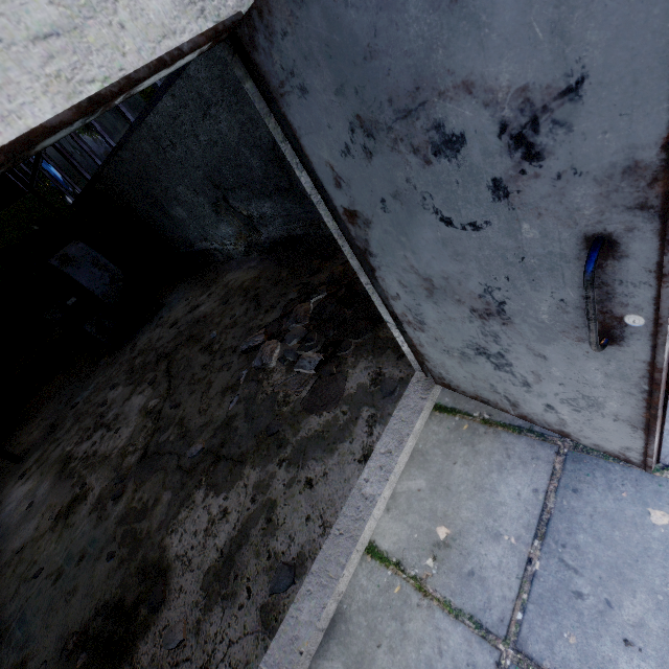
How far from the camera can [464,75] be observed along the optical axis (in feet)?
2.63

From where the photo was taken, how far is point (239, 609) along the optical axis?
6.66 ft

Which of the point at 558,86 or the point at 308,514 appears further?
the point at 308,514

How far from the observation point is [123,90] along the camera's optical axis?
961 mm

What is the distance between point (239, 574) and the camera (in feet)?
7.17

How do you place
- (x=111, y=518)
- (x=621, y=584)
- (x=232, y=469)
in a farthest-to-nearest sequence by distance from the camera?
(x=111, y=518) > (x=232, y=469) > (x=621, y=584)

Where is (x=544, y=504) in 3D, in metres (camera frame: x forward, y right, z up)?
(1.70, 1.07, -0.87)

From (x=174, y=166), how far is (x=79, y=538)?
17.4 feet

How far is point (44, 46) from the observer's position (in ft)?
2.75

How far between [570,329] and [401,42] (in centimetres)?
104

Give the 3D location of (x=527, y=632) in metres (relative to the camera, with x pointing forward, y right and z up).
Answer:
(1.44, 0.83, -1.28)

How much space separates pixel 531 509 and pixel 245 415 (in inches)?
96.9

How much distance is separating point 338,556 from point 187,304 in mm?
5824

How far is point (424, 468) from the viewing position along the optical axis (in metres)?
2.13

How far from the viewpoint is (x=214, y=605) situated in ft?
6.98

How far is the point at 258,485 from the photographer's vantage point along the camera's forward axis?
2607 millimetres

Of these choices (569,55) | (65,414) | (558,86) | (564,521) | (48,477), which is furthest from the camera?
(65,414)

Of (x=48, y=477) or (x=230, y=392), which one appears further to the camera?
(x=48, y=477)

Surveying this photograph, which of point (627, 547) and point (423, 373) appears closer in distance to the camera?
point (627, 547)

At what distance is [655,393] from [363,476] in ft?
5.19

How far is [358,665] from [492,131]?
2.31m

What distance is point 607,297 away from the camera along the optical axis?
0.99 m

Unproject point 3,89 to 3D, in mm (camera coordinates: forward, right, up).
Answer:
(798, -789, 585)
